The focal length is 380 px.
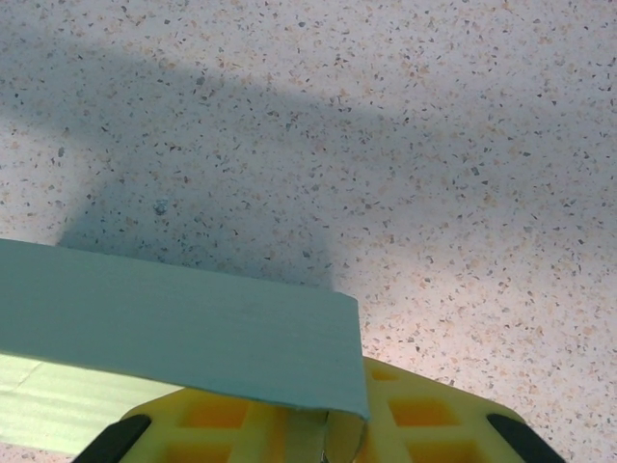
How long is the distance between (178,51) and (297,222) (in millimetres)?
114

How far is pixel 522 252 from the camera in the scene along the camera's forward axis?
0.193 metres

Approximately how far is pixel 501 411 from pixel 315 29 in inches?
7.90

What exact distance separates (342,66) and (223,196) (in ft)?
0.310

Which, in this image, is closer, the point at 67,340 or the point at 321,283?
the point at 67,340

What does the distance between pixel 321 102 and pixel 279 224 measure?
6.9 centimetres

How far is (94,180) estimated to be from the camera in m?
0.203

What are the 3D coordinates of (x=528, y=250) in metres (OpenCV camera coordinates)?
(0.113, 0.008, 0.193)

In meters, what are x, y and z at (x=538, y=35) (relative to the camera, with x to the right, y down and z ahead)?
(0.122, -0.106, 0.199)

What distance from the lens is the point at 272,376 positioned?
0.221ft

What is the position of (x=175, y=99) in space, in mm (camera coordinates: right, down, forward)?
(-73, -73, 204)

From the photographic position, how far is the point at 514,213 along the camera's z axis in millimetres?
194

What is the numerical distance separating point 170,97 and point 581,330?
0.812 feet

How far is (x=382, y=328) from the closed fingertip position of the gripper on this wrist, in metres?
0.107

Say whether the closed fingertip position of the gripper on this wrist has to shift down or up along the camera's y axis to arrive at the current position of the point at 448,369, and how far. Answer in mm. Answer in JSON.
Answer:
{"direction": "down", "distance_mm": 34}

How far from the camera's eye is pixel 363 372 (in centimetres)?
7.4

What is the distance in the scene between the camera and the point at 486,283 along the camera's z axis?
0.633ft

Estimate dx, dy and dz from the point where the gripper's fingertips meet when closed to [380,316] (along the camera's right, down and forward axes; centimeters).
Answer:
(3.5, 0.7, 10.1)

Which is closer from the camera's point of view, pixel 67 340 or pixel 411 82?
pixel 67 340

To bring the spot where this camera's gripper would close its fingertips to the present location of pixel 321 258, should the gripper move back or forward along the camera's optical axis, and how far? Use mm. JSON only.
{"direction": "forward", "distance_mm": 103}

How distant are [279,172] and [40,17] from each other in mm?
161

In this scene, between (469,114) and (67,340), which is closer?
(67,340)

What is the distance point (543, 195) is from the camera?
19.4 cm

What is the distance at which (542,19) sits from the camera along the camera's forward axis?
19.9cm

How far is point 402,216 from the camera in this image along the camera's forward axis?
196mm
